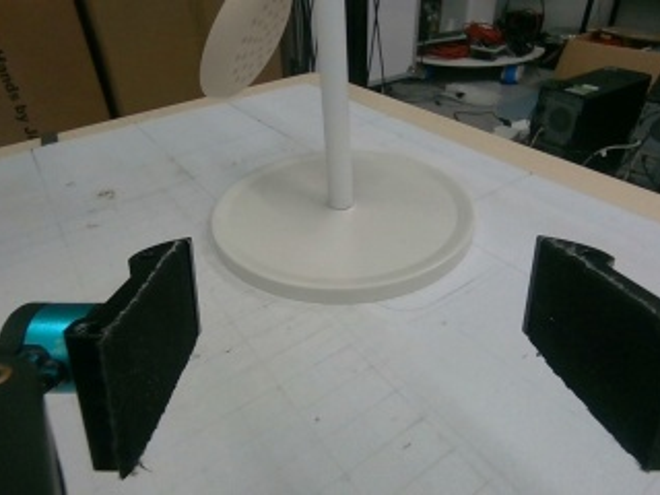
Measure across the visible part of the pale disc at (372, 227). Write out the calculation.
Physical span ≈ 19.6 cm
Edges: (211, 227), (473, 227)
Span in pixels = 473 - 211 = 262 px
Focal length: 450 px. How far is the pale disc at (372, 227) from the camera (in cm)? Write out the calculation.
Depth = focal length · physical span / span in pixels = 450 · 19.6 / 262 = 33.7 cm
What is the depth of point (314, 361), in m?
0.25
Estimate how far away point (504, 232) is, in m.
0.34
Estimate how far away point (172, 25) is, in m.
1.81
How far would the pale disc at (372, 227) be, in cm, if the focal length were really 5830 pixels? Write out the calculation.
Depth = focal length · physical span / span in pixels = 5830 · 19.6 / 262 = 436.1 cm
